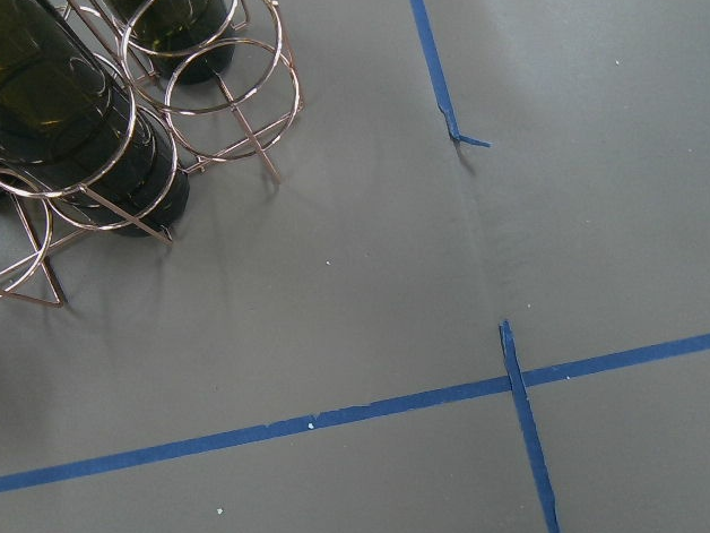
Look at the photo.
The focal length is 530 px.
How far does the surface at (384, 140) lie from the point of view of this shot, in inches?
It's about 15.2 inches away.
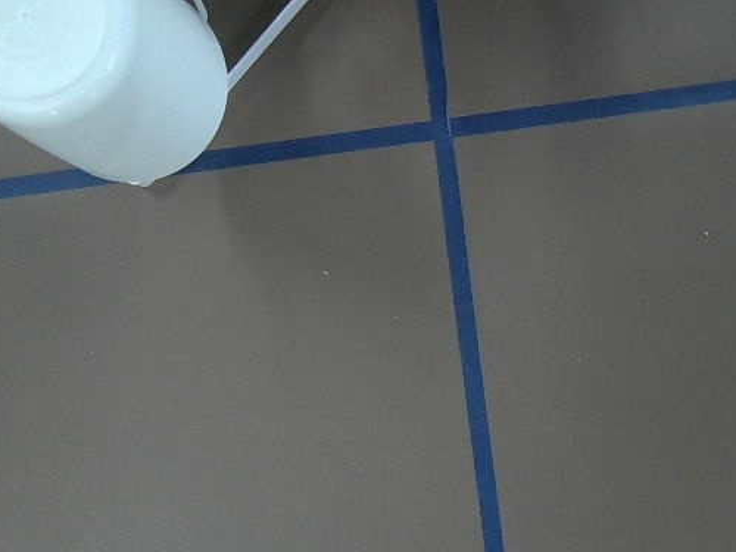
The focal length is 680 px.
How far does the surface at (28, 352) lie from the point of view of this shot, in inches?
It's about 13.7 inches away.
